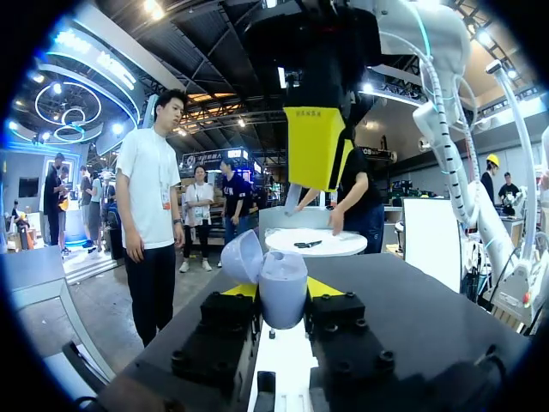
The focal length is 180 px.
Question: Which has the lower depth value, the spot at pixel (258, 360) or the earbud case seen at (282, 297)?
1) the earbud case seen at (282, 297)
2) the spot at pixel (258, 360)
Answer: 1)

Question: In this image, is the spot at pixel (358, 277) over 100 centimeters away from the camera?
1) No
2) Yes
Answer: 1)

